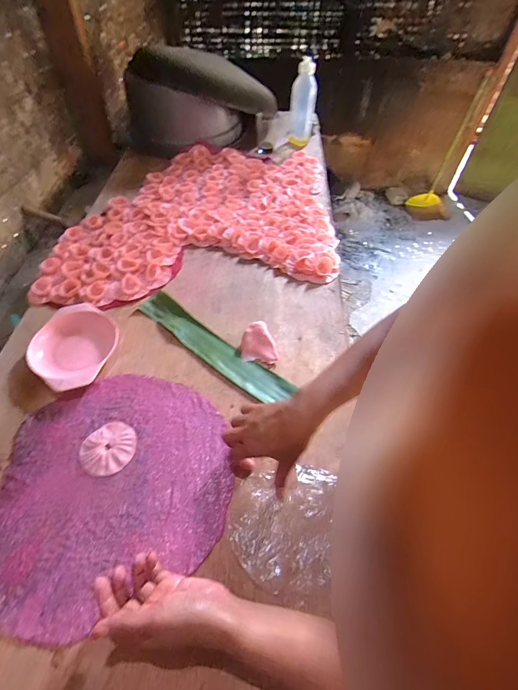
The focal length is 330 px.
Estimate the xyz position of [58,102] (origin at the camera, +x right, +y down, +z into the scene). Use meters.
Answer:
(-0.603, -0.728, 0.994)

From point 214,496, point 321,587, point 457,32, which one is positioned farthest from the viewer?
point 457,32

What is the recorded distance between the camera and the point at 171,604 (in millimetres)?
326

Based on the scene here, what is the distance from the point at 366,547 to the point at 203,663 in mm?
223

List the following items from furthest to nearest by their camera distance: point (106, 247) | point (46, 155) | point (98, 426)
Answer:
1. point (46, 155)
2. point (106, 247)
3. point (98, 426)

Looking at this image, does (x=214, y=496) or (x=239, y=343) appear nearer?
(x=214, y=496)

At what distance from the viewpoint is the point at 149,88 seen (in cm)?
104.2

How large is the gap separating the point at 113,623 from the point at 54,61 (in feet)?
4.417

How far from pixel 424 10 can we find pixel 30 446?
9.554 feet

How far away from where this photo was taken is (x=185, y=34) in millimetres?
2002

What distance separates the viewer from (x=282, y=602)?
1.258 feet

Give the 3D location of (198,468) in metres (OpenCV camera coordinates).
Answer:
(-0.088, 0.181, 0.483)

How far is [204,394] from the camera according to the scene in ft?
1.837

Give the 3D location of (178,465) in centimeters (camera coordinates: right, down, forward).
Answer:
(-11.8, 17.7, 48.5)

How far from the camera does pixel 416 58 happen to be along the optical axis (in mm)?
1769

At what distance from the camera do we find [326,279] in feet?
2.424

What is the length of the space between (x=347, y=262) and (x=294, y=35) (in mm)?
1374

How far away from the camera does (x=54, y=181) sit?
39.66 inches

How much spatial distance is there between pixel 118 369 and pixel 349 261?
6.456 ft

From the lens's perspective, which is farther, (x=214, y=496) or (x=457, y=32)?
(x=457, y=32)

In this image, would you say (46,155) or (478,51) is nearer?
(46,155)

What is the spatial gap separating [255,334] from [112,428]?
0.288 m

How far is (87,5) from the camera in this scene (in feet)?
3.593
